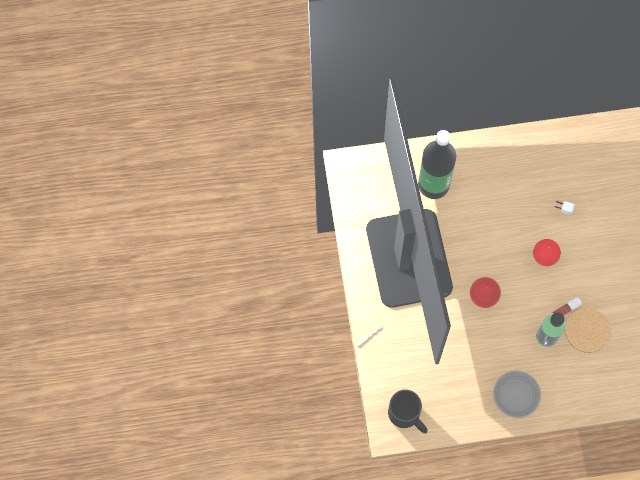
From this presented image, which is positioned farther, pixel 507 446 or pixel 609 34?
pixel 507 446

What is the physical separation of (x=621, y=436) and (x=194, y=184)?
4.910ft

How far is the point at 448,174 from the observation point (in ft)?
10.399

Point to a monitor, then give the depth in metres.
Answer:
[411, 241], 3.043 metres

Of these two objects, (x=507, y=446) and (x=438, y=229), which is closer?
(x=438, y=229)

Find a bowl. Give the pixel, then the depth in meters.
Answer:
(517, 394), 3.157 meters

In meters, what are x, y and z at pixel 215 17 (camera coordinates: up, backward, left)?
(0.719, -4.499, 0.338)

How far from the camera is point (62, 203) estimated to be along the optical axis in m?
4.308

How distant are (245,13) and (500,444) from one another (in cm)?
159.7

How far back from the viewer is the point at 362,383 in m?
3.172

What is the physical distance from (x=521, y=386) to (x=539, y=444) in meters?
0.957

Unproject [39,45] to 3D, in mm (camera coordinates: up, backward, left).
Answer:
(626, -4475, 902)

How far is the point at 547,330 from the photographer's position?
3.087 m

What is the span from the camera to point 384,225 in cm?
327.8

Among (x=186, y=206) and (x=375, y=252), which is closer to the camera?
(x=375, y=252)

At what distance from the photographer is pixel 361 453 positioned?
13.324 ft

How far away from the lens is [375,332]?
3.204m

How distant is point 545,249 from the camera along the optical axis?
320.5 centimetres

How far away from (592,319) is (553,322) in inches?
7.75
